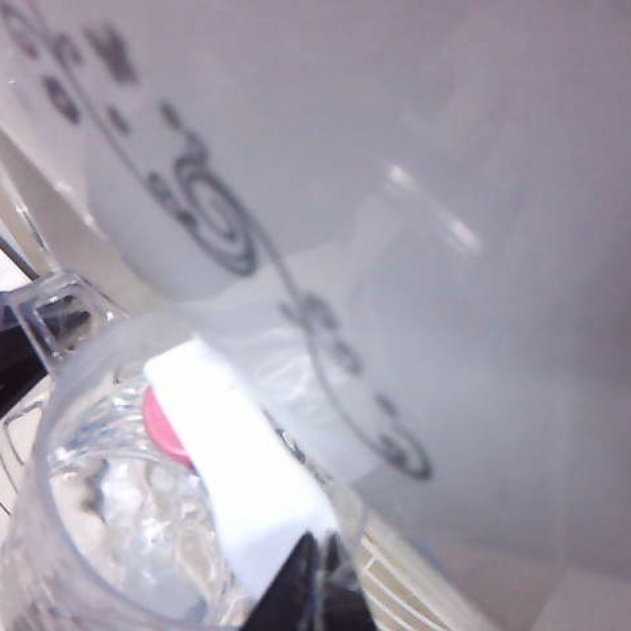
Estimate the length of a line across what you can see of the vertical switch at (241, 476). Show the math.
True size ~ 4.1 cm
Edge pixels: (160, 355), (291, 551)
Size in the image = sqrt((291 - 160)**2 + (551 - 355)**2) = 236 px
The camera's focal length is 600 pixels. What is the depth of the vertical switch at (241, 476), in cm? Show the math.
Depth = focal length * true size / size in the image = 600 * 4.1 / 236 = 10.4 cm
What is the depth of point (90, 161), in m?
0.078
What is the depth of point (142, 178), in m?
0.068
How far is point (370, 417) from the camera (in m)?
0.063
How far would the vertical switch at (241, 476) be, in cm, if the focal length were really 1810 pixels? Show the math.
Depth = focal length * true size / size in the image = 1810 * 4.1 / 236 = 31.4 cm
